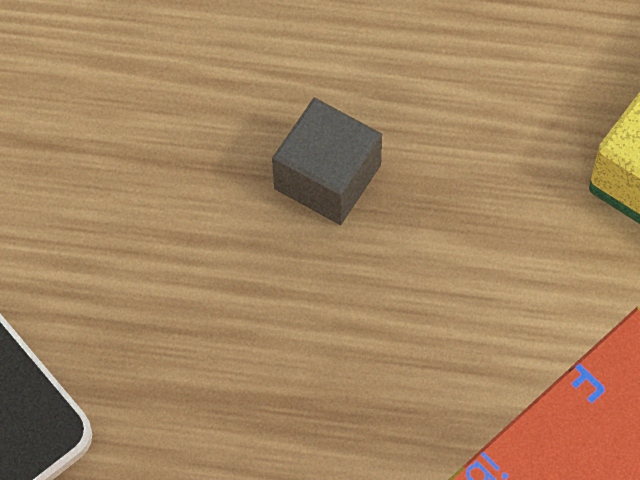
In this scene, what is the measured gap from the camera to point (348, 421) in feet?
2.325

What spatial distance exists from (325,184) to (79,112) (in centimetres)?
10.1

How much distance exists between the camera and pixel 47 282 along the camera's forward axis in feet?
2.397

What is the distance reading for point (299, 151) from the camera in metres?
0.719

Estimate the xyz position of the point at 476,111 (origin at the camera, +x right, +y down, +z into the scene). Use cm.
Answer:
(5.6, -4.6, 75.6)

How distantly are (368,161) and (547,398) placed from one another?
12.98 inches

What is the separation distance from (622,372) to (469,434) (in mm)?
305

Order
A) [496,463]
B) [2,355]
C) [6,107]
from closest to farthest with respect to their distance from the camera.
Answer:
[496,463]
[2,355]
[6,107]

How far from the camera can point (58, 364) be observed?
71.8 cm

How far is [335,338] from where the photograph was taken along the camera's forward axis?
72.1 centimetres

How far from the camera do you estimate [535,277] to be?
72.9cm

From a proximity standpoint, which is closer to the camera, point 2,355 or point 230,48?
point 2,355

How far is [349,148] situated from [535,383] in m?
0.101

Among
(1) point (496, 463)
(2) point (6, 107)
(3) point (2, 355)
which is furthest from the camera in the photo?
(2) point (6, 107)

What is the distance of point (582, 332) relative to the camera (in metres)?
0.721

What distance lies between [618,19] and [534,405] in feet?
1.284

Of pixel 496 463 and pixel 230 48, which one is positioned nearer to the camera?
pixel 496 463

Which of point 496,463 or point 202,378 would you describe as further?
point 202,378

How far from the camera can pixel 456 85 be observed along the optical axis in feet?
2.494

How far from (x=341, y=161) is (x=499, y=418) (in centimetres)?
10.1

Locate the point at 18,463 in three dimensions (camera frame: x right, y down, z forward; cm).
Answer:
(-9.9, 7.3, 69.5)

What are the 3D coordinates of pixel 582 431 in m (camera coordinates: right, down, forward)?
(0.049, 0.036, 0.399)

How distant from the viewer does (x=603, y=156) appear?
71.3cm
